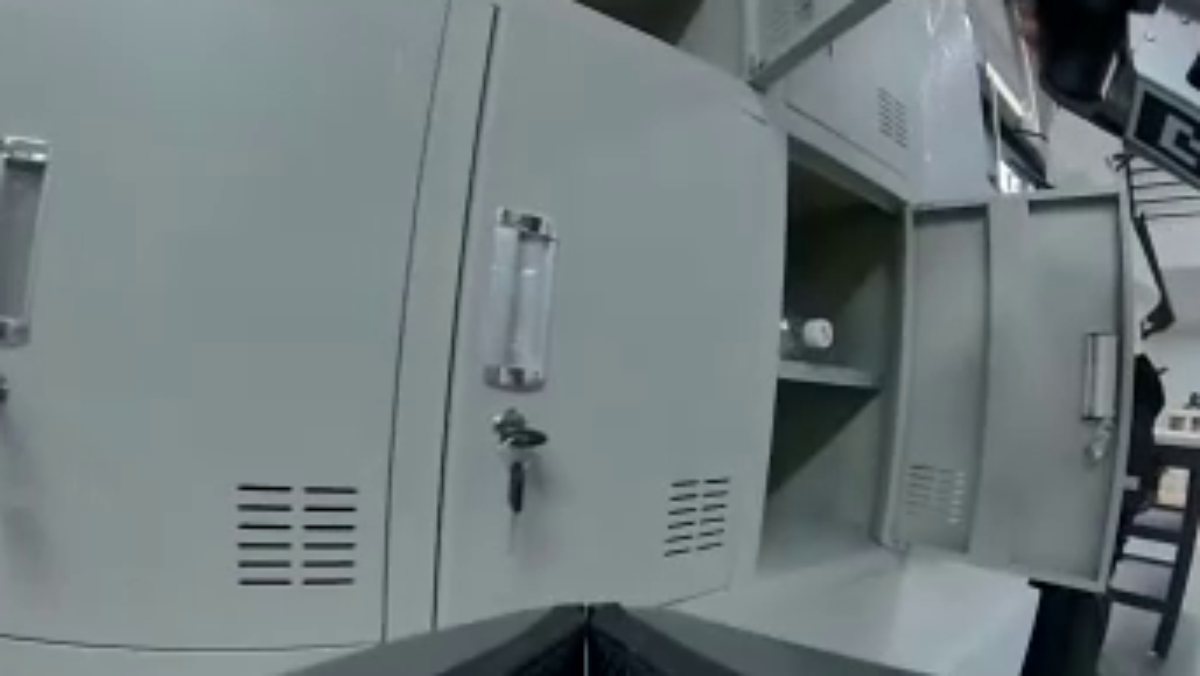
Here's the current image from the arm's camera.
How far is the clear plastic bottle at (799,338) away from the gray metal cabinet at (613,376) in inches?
12 inches
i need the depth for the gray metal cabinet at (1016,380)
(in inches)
19 inches
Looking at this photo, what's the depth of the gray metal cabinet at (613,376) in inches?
14 inches
